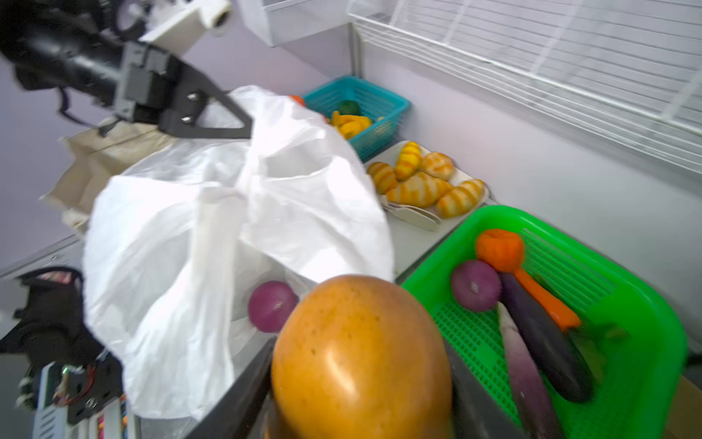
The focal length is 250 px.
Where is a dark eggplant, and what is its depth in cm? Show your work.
Location: (552, 349)
Opposite edges: (528, 349), (557, 326)
Size in the image = sqrt((557 - 528)^2 + (349 - 326)^2) = 37 px
Real size: about 5.0 cm
Depth = focal length * real size / size in the image = 250 * 5.0 / 37 = 33.8 cm
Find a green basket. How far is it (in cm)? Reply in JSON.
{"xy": [596, 287], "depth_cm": 35.6}
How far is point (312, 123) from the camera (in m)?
0.23
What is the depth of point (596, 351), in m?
0.34
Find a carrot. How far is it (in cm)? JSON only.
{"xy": [566, 319], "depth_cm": 35.5}
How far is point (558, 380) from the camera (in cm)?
31.6
